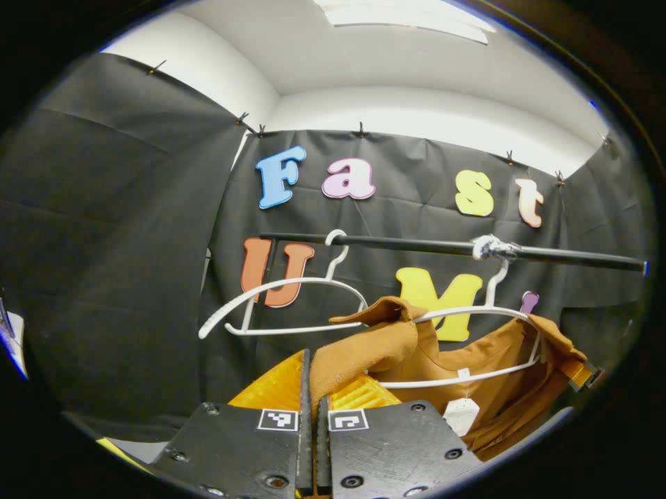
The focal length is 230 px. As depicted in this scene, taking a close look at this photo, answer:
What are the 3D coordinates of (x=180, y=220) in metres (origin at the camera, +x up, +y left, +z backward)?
(0.143, 0.628, -0.753)

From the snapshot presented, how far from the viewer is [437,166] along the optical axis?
844 millimetres

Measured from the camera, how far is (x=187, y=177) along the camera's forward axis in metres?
0.767

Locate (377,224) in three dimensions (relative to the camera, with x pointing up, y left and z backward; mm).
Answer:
(106, -168, -826)

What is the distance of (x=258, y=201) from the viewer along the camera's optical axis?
3.152 ft

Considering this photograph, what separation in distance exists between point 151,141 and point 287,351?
3.770 ft

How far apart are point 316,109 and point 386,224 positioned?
1583mm

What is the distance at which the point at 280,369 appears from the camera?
0.105m

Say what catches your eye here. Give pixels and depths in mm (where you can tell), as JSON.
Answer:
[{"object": "empty white hanger", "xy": [313, 279]}, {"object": "brown jacket", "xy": [470, 353]}, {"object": "black rail", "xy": [414, 244], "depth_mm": 267}, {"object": "white tag", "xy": [461, 414]}]

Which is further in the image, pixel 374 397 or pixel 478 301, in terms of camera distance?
pixel 478 301

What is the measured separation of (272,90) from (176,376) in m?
2.891

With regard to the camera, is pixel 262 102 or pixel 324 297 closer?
pixel 324 297

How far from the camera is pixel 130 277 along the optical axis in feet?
1.838

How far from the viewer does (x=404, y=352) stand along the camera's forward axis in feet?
0.447

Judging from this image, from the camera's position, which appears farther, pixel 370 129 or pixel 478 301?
pixel 370 129

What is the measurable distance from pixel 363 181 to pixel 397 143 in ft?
0.991

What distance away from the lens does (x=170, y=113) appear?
24.09 inches

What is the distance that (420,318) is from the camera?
18.3 cm
